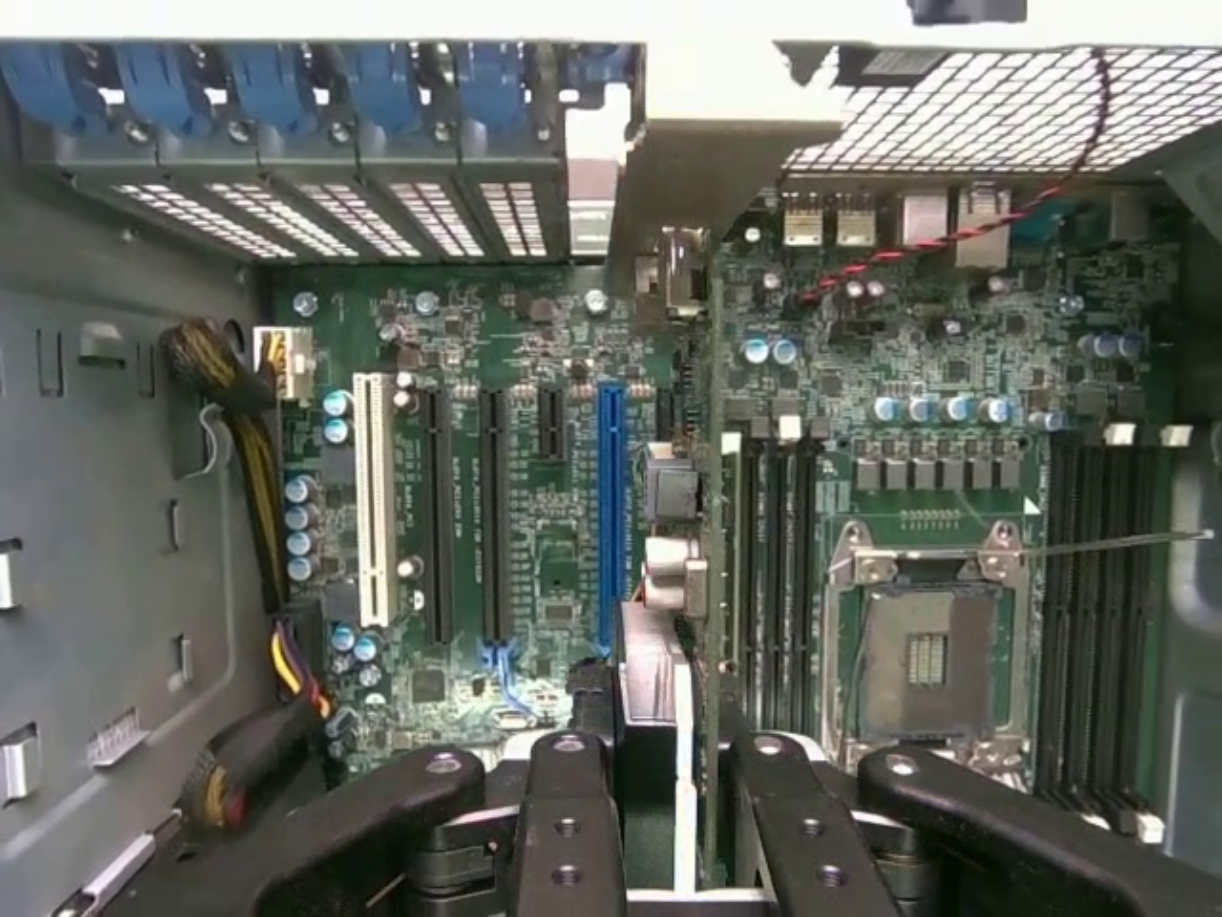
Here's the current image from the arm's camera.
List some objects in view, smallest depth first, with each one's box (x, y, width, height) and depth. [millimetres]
1. blue plastic clip: [115, 44, 99, 94]; 136 mm
2. blue plastic clip: [0, 42, 109, 94]; 137 mm
3. blue plastic clip: [338, 44, 84, 90]; 137 mm
4. blue plastic clip: [453, 42, 72, 92]; 137 mm
5. blue plastic clip: [223, 44, 96, 92]; 138 mm
6. red wire: [800, 48, 313, 256]; 145 mm
7. black cable bundle: [160, 319, 128, 294]; 191 mm
8. white expansion slot: [353, 373, 46, 254]; 250 mm
9. black memory slot: [537, 386, 30, 74]; 255 mm
10. black memory slot: [479, 390, 35, 252]; 257 mm
11. blue expansion slot: [596, 382, 32, 273]; 260 mm
12. black memory slot: [422, 390, 32, 254]; 262 mm
13. green motherboard: [275, 208, 903, 587]; 263 mm
14. black memory slot: [790, 441, 29, 295]; 264 mm
15. black memory slot: [760, 443, 32, 285]; 264 mm
16. black memory slot: [735, 441, 29, 287]; 268 mm
17. black memory slot: [1092, 449, 46, 374]; 269 mm
18. black memory slot: [1065, 447, 41, 365]; 272 mm
19. black memory slot: [1115, 447, 52, 363]; 274 mm
20. black memory slot: [1035, 437, 44, 367]; 277 mm

